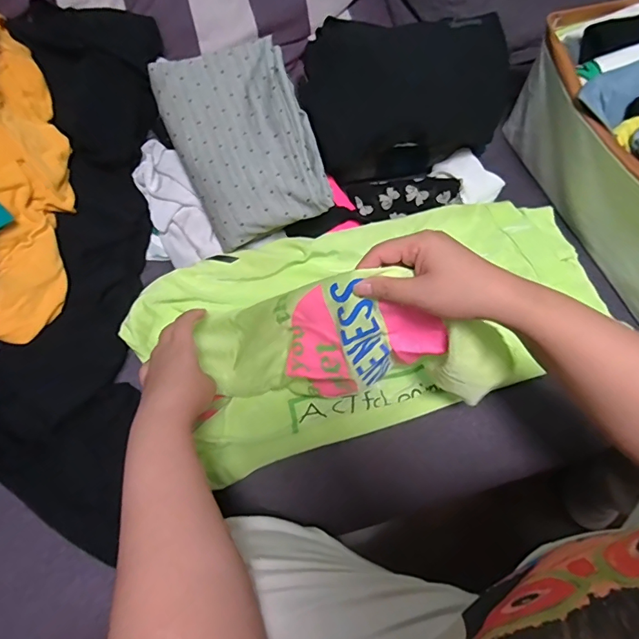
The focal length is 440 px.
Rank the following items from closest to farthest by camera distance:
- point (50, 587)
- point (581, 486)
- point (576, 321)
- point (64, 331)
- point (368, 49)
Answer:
point (576, 321), point (50, 587), point (64, 331), point (368, 49), point (581, 486)

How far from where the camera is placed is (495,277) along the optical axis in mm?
369

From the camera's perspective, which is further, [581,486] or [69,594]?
[581,486]

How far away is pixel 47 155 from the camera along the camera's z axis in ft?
1.856

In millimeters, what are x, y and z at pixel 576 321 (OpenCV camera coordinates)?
(205, 2, 354)

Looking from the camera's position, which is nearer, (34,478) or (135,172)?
(34,478)

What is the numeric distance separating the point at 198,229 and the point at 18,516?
0.396 meters

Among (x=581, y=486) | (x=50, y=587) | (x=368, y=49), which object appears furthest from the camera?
(x=581, y=486)

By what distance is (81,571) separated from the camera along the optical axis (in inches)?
18.38

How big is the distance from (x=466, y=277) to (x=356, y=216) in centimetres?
31.6

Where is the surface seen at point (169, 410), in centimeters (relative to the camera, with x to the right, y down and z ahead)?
(-13.4, 8.1, 39.5)

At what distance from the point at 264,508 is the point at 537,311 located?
36.6 centimetres

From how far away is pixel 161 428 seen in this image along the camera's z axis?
380 mm

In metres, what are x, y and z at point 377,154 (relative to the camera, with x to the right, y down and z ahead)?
(0.092, -0.262, 0.705)

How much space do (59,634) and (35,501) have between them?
0.435 feet

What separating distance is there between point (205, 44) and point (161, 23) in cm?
6.4

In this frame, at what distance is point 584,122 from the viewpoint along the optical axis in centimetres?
59.5

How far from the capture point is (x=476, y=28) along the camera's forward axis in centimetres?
63.0

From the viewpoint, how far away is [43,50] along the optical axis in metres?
0.585

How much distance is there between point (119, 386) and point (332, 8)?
66.6cm

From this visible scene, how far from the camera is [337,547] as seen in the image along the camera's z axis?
46.1 centimetres

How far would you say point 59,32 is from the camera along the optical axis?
55.4 centimetres
